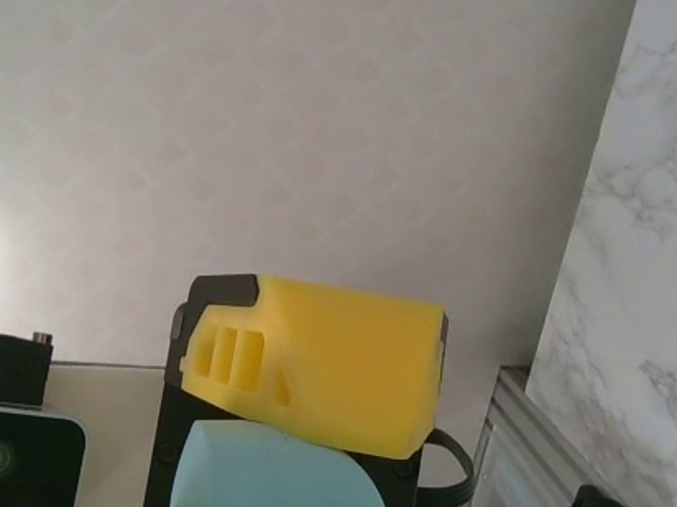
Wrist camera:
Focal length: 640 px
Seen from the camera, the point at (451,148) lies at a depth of 0.71 m.
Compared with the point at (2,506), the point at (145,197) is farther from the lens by 0.52 m.
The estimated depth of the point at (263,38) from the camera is 0.64 m.
